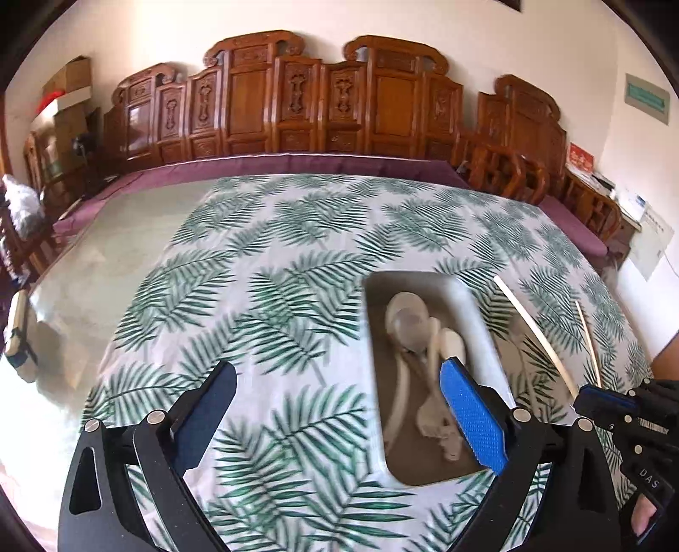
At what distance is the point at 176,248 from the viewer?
1.227 ft

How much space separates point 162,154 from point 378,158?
1.162 meters

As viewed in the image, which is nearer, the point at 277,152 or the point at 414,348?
the point at 414,348

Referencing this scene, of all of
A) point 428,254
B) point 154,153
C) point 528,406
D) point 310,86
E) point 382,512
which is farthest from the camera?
point 154,153

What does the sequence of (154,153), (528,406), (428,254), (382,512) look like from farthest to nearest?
(154,153), (428,254), (528,406), (382,512)

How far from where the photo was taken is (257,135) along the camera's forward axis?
106.4 cm

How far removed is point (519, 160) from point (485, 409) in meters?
0.909

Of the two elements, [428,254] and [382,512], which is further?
[428,254]

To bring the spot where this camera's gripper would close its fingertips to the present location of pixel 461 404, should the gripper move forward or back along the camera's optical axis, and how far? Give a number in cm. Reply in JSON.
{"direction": "back", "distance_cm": 4.0}

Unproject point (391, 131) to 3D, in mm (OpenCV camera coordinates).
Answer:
(252, -749, 1065)

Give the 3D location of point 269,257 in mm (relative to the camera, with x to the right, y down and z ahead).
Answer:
(-101, -46, 367)

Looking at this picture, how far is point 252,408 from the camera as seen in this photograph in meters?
0.214

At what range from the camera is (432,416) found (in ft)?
0.653

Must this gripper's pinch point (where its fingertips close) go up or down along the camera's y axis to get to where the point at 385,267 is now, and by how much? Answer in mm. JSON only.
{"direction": "up", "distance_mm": 65}

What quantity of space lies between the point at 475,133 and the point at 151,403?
1531 millimetres

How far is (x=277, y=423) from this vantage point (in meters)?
0.207

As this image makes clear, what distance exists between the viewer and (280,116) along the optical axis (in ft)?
3.347

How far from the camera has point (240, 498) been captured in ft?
0.497

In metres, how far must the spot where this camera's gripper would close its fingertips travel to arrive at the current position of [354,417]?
0.119

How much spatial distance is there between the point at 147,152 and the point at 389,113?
1.333 m

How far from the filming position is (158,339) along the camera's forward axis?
25.3 centimetres

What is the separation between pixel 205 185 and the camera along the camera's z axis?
55.7 centimetres

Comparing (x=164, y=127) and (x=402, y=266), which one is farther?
(x=164, y=127)

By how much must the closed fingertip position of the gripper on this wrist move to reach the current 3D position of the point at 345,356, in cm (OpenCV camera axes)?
(0.7, 3.4, 13.0)

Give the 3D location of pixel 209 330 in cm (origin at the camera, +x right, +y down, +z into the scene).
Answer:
(-14.9, 4.7, 27.0)

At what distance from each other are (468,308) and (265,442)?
0.798ft

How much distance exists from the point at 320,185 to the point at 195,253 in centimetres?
31.6
